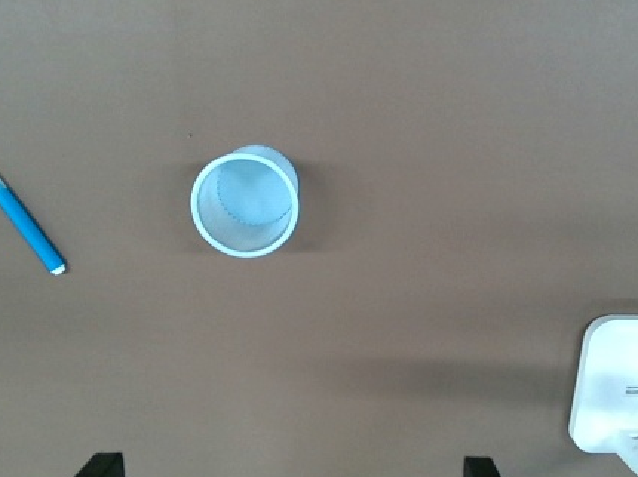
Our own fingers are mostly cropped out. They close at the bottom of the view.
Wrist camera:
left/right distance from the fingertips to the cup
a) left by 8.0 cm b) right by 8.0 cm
a
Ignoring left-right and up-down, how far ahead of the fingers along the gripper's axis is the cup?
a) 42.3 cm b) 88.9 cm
a
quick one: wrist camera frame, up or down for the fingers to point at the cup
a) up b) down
a
